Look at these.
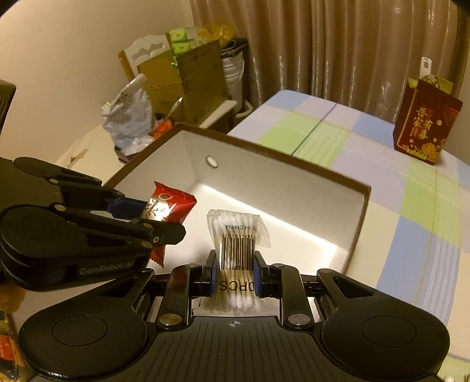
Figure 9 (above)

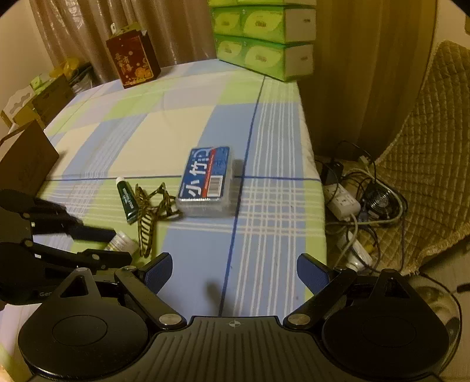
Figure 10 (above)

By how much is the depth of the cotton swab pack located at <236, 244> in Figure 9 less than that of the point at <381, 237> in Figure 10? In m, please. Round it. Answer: 0.39
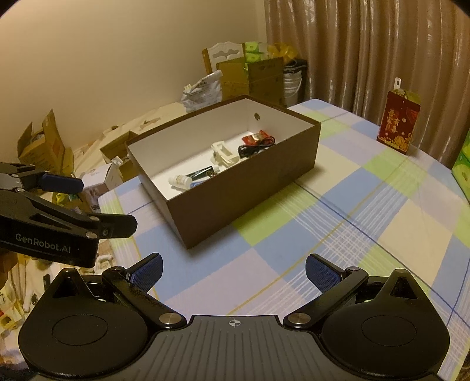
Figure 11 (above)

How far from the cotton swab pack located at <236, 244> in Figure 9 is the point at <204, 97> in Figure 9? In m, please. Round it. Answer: 1.17
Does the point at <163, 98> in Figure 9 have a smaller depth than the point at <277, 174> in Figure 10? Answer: no
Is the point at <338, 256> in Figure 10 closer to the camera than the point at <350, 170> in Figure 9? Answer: no
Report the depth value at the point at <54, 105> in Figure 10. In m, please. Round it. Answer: 1.01
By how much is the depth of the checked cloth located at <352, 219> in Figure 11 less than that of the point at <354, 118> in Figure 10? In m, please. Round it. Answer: 0.28
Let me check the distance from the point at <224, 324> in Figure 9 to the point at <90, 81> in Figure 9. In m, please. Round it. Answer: 1.65
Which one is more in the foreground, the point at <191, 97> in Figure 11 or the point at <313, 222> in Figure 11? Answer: point at <313, 222> in Figure 11
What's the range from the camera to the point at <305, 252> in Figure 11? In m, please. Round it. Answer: 0.34
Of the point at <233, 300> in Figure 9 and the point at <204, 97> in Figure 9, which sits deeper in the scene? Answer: point at <204, 97> in Figure 9
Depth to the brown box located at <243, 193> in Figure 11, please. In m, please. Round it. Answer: 0.38
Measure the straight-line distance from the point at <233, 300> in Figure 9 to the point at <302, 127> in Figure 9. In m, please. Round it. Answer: 0.42
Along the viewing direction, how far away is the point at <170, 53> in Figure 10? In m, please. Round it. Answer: 1.32
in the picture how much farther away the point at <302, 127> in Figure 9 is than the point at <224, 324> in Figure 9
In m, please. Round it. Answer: 0.39
